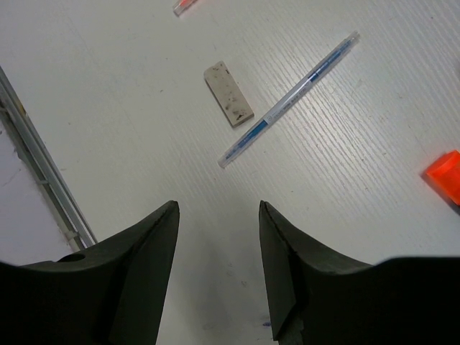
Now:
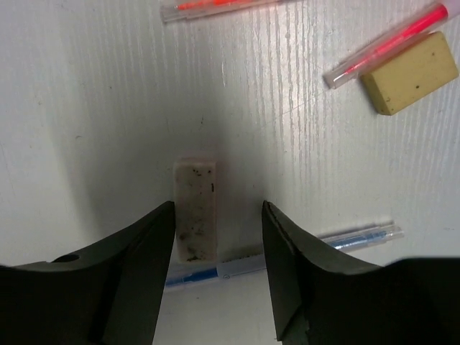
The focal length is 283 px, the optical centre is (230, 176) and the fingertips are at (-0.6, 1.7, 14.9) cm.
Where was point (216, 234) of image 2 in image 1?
[243, 96]
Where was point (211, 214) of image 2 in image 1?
[235, 86]
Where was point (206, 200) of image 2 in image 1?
[228, 79]
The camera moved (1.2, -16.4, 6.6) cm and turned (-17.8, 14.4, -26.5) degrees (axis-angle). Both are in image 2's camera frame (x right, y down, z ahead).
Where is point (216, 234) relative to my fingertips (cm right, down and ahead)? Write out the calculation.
In image 1: (243, 96)
Lens distortion: small
Without the rotation = (243, 96) rotated by (17.8, -14.4, 26.5) degrees = (232, -9)
Shift in y = -9 - 234 = -243 px
Pixels from centre = -9 - 176 = -185 px
Depth = (focal length · move down - pixels from centre · move ahead) / shift = (283 · (-16.4) - (-185) · 6.6) / (-243) = (-4641.2 - (-1221)) / (-243) = -3420.2 / (-243) = 14.1 cm
Right of the camera = (x - centre x) · depth / focal length = (216 - 230) · 14.1 / 283 = -0.7 cm
Down from the camera = (y - centre y) · depth / focal length = (234 - 176) · 14.1 / 283 = 2.9 cm
Offset = (right, down, depth) - fingertips = (-0.7, 2.9, 14.1) - (-0.6, 1.7, 14.9) = (-0.1, 1.2, -0.8) cm
Between the fingers? yes
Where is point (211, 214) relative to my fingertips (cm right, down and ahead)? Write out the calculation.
In image 1: (235, 86)
Lens distortion: small
Without the rotation = (235, 86) rotated by (17.8, -14.4, 26.5) degrees = (230, -27)
Shift in y = -27 - 214 = -241 px
Pixels from centre = -27 - 176 = -203 px
Depth = (focal length · move down - pixels from centre · move ahead) / shift = (283 · (-16.4) - (-203) · 6.6) / (-241) = (-4641.2 - (-1339.8)) / (-241) = -3301.4 / (-241) = 13.7 cm
Right of the camera = (x - centre x) · depth / focal length = (211 - 230) · 13.7 / 283 = -0.9 cm
Down from the camera = (y - centre y) · depth / focal length = (214 - 176) · 13.7 / 283 = 1.8 cm
Offset = (right, down, depth) - fingertips = (-0.9, 1.8, 13.7) - (-0.6, 1.7, 14.9) = (-0.3, 0.1, -1.2) cm
Between the fingers? yes
